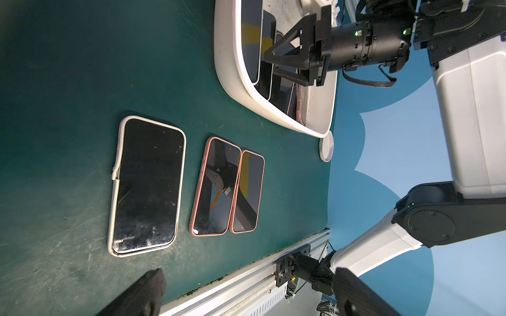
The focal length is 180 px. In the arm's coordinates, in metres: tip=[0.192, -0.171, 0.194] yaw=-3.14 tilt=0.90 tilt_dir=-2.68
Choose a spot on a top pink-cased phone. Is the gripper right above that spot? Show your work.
Top pink-cased phone: pixel (213, 138)
Where the gripper would land: (140, 202)
Offset right in the picture ≈ 0.105 m
Offset up in the picture ≈ 0.072 m
Picture right, in the arm's axes = (cos(yaw), sin(yaw)) = (cos(-3.14), sin(-3.14)) = (-1.000, -0.002)
Picture up, in the arm's axes = (-sin(yaw), cos(yaw)) = (0.002, -1.000)
Move = offset right × picture right + offset up × picture up = 0.105 × (-1.000, -0.002) + 0.072 × (0.002, -1.000) = (-0.105, -0.072) m
Goal = tip + move = (0.192, -0.171) + (-0.105, -0.072) = (0.087, -0.243) m
Distance to move = √((-0.105)² + (-0.072)²) = 0.127 m
Lined up (within 0.02 m)? 0.127 ≥ 0.02, so no
